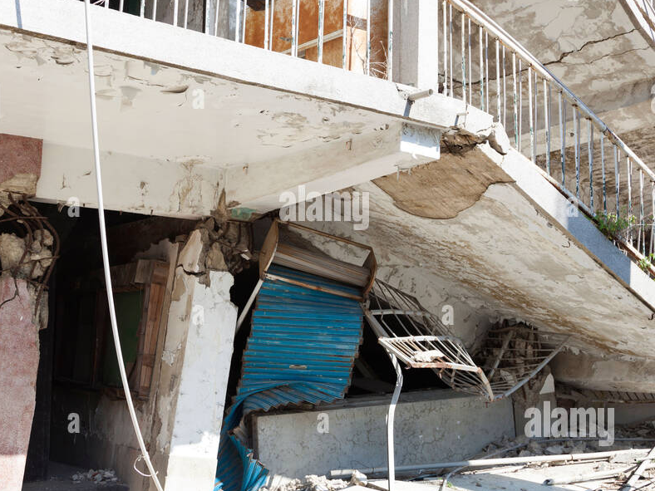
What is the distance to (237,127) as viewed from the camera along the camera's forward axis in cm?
597

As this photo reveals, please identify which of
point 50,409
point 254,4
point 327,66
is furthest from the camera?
point 50,409

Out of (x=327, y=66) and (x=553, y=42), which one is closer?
(x=327, y=66)

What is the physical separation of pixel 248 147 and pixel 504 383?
477 centimetres

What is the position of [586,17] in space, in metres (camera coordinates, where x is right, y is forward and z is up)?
(2.82, 8.53, 2.48)

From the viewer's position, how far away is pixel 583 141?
951cm

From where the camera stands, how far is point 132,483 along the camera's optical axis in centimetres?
734

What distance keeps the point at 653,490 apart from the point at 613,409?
3.43 metres

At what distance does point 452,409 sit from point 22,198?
584 centimetres

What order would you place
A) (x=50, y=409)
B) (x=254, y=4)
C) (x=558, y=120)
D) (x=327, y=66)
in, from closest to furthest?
1. (x=327, y=66)
2. (x=254, y=4)
3. (x=50, y=409)
4. (x=558, y=120)

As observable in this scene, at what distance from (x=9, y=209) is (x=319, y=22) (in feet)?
9.37

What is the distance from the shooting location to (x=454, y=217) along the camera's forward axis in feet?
24.4

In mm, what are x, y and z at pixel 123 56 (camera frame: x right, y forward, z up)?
(-1200, 4591, 1110)

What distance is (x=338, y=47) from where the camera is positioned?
19.5 ft

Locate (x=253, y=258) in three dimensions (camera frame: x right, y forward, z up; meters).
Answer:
(-0.75, 7.86, -0.13)

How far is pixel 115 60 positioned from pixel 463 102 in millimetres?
2753

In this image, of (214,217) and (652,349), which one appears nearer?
(214,217)

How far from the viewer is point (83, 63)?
15.4ft

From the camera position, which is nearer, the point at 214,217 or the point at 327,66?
the point at 327,66

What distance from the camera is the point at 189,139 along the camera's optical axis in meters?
6.36

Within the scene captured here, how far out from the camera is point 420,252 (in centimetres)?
861

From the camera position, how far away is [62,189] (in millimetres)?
6406

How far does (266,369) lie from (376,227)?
190 cm
